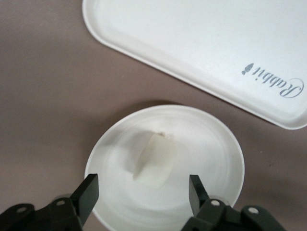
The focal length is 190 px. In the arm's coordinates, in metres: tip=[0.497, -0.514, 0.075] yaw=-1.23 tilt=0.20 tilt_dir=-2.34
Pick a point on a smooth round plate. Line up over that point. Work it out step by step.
Smooth round plate: pixel (211, 144)
Spot straight below the gripper: (141, 161)
Offset right in the image ≈ 0.091 m
Offset up in the image ≈ 0.005 m
Image right, in the arm's axes = (cos(yaw), sin(yaw)) = (cos(-1.23), sin(-1.23)) = (0.334, -0.942)
Image up, in the arm's axes = (-sin(yaw), cos(yaw)) = (0.942, 0.334)
Move = offset right × image right + offset up × image up = 0.091 × (0.334, -0.942) + 0.005 × (0.942, 0.334) = (0.035, -0.084) m
Target = tip + move = (0.497, -0.514) + (0.035, -0.084) = (0.532, -0.598) m
Length of the move = √(0.035² + (-0.084)²) = 0.091 m
Lined up already (within 0.02 m)? 0.091 ≥ 0.02, so no
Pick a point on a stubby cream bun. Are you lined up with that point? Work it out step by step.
Stubby cream bun: pixel (154, 160)
Spot straight below the gripper: (141, 161)
Offset right in the image ≈ 0.015 m
Offset up in the image ≈ 0.002 m
Image right, in the arm's axes = (cos(yaw), sin(yaw)) = (cos(-1.23), sin(-1.23)) = (0.334, -0.942)
Image up, in the arm's axes = (-sin(yaw), cos(yaw)) = (0.942, 0.334)
Move = offset right × image right + offset up × image up = 0.015 × (0.334, -0.942) + 0.002 × (0.942, 0.334) = (0.007, -0.013) m
Target = tip + move = (0.497, -0.514) + (0.007, -0.013) = (0.504, -0.527) m
Length of the move = √(0.007² + (-0.013)²) = 0.015 m
Lined up (within 0.02 m)? 0.015 < 0.02, so yes
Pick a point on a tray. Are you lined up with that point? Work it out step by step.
Tray: pixel (201, 42)
Spot straight below the gripper: (141, 161)
Offset right in the image ≈ 0.073 m
Offset up in the image ≈ 0.127 m
Image right, in the arm's axes = (cos(yaw), sin(yaw)) = (cos(-1.23), sin(-1.23)) = (0.334, -0.942)
Image up, in the arm's axes = (-sin(yaw), cos(yaw)) = (0.942, 0.334)
Move = offset right × image right + offset up × image up = 0.073 × (0.334, -0.942) + 0.127 × (0.942, 0.334) = (0.144, -0.026) m
Target = tip + move = (0.497, -0.514) + (0.144, -0.026) = (0.641, -0.540) m
Length of the move = √(0.144² + (-0.026)²) = 0.146 m
Lined up (within 0.02 m)? 0.146 ≥ 0.02, so no
